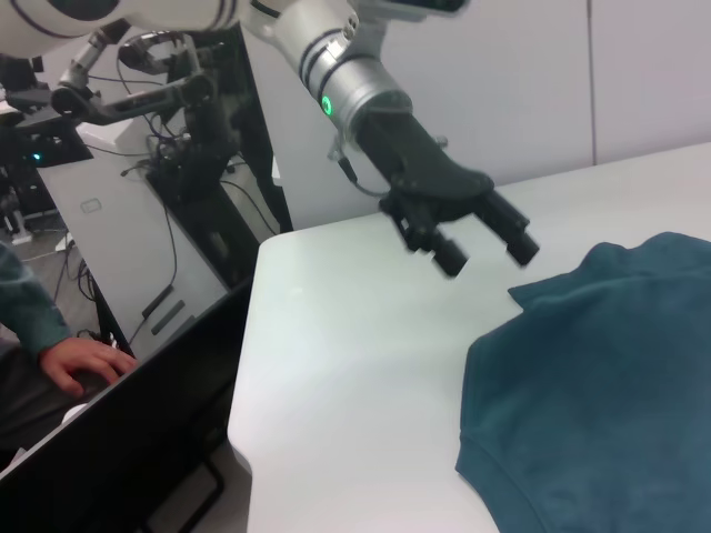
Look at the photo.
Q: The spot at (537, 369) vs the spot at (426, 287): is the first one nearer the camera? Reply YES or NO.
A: YES
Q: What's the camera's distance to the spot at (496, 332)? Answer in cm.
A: That's 53.2 centimetres.
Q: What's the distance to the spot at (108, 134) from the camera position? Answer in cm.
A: Around 164.2 centimetres.
